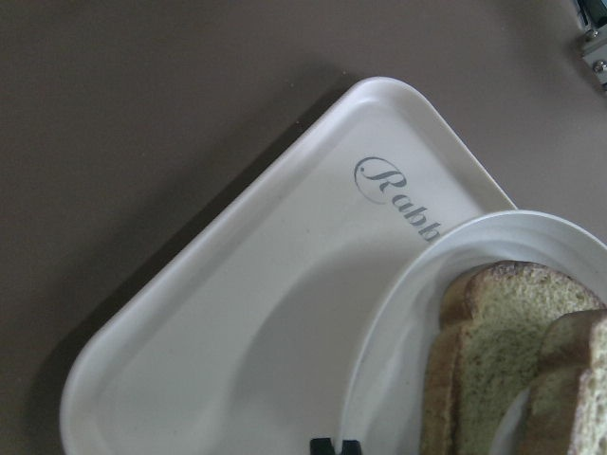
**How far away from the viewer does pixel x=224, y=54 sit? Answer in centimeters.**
That's 19.5 centimeters.

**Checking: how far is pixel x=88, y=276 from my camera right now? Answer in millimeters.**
That's 153 millimeters.

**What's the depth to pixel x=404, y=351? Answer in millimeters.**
Maybe 183 millimeters.

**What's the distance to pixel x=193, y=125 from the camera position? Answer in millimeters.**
182 millimeters.

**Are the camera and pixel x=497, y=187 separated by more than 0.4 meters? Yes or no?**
No.

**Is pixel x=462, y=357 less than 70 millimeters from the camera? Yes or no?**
No.

